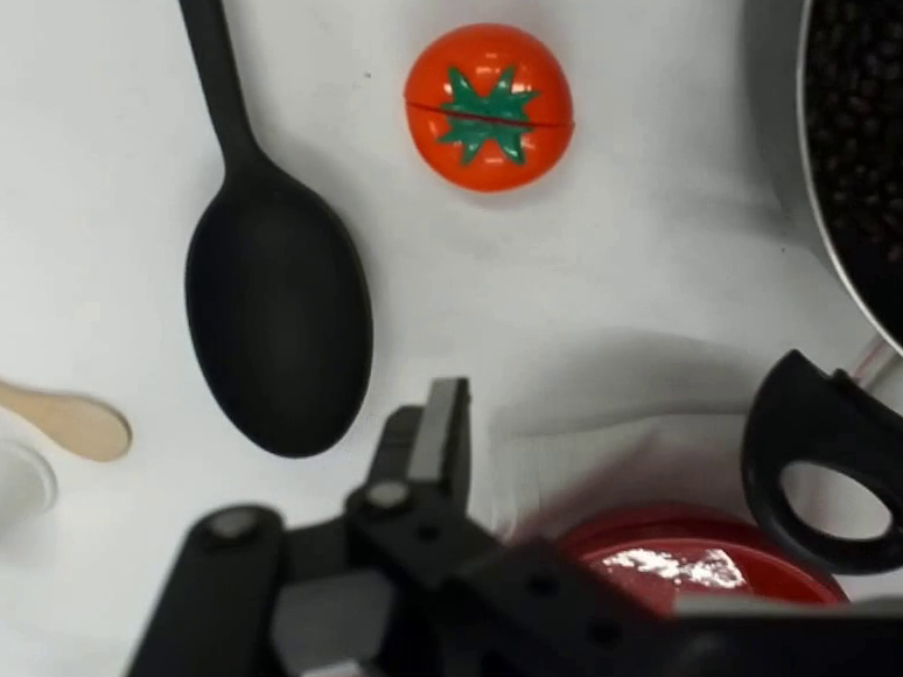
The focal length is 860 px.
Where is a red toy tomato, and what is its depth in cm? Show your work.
Location: (484, 88)
Opposite edges: (471, 26), (507, 189)
Apparent size = sqrt((507 - 471)^2 + (189 - 26)^2) = 167 px
Physical size ≈ 5.5 cm
Distance from the camera = focal length * physical size / apparent size = 860 * 5.5 / 167 = 28.3 cm
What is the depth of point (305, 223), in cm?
33.3
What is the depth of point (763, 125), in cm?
27.5
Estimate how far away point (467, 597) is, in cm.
9.2
